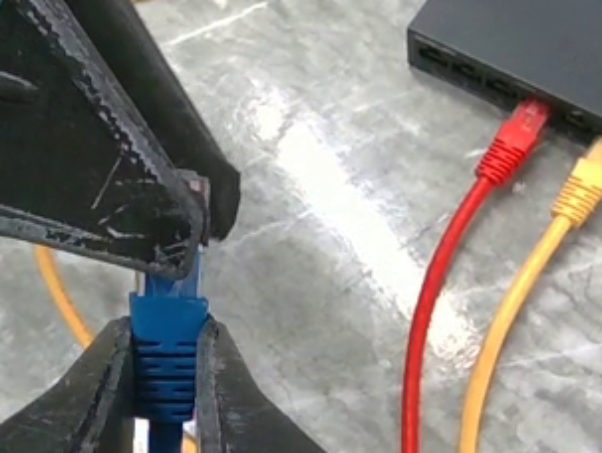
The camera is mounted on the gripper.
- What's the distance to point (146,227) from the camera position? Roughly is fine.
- Approximately 12cm
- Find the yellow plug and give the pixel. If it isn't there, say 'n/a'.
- (591,179)
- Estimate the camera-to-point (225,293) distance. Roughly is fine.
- Approximately 31cm
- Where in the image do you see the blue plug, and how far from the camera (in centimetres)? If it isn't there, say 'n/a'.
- (169,352), 14cm
